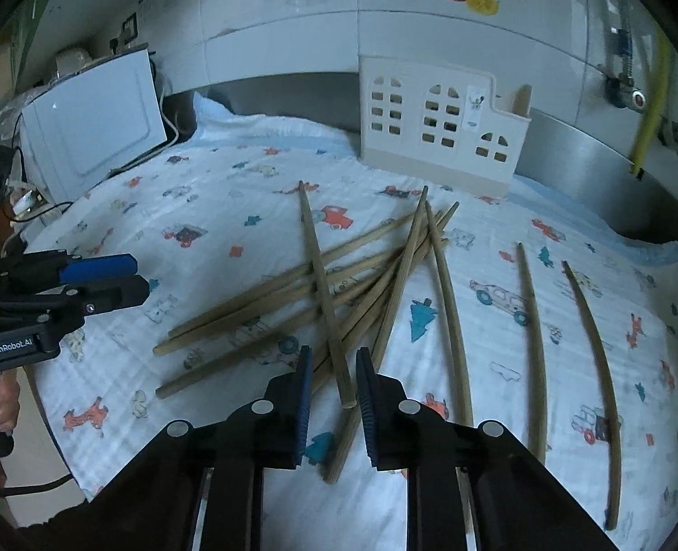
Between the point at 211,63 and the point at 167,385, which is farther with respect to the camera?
the point at 211,63

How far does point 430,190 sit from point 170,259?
26.5cm

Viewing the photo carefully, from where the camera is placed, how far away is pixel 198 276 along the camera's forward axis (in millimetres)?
196

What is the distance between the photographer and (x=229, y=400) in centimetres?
13.1

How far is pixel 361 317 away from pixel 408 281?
1.85 inches

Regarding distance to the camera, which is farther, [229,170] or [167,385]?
[229,170]

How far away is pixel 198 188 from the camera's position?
0.994ft

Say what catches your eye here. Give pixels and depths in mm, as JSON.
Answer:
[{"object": "holder", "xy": [441, 123], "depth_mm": 248}, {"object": "tabletop", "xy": [107, 213], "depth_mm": 288}]

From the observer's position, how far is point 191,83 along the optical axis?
44.7cm

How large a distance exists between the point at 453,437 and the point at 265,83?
52.6 centimetres

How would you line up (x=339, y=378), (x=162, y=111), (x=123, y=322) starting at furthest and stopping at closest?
(x=162, y=111)
(x=123, y=322)
(x=339, y=378)

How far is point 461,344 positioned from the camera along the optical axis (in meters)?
0.146

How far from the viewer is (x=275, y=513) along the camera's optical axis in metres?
0.090

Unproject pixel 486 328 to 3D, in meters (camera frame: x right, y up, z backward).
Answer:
(0.096, -0.033, -0.160)

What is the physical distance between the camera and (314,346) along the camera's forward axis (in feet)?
0.508

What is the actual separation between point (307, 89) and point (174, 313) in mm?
386

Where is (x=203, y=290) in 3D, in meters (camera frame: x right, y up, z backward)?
(-0.099, -0.010, -0.187)

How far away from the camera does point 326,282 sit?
18.0 centimetres
